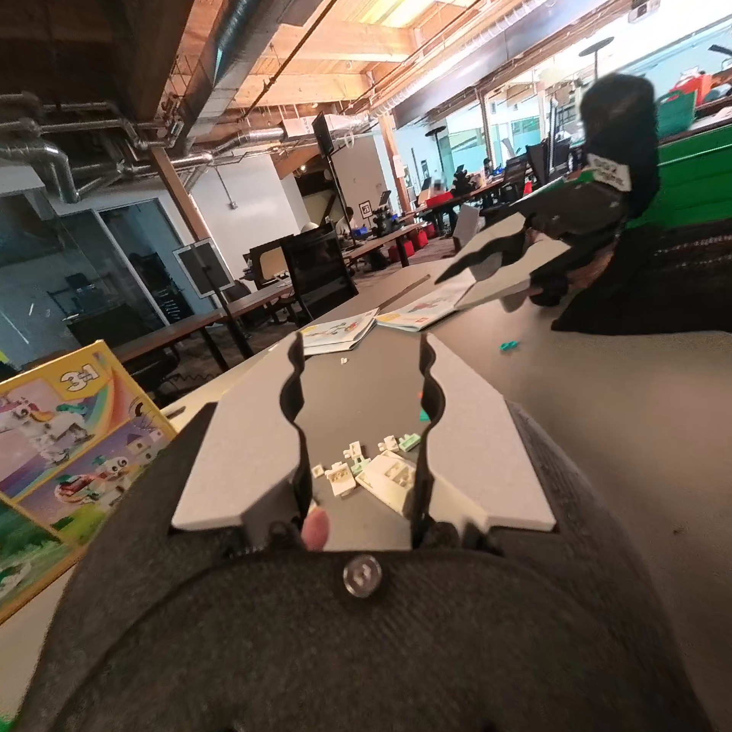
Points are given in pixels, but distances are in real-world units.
straight-line distance the spot at pixel x=569, y=97 to the spot at pixel x=243, y=66	16.0 feet.
straight-line distance the spot at pixel x=671, y=112 to the spot at pixel x=194, y=661	14.5 feet.
straight-line distance the spot at pixel x=29, y=280 to the spot at pixel x=92, y=55	9.6 feet.
the spot at pixel x=29, y=280 farther than the spot at pixel x=243, y=66 by	3.9 feet.
farther from viewpoint the spot at pixel x=194, y=661 vs the spot at pixel x=569, y=97	The spot at pixel x=569, y=97.
farther item, the spot at pixel x=671, y=112 vs the spot at pixel x=134, y=141	The spot at pixel x=134, y=141.
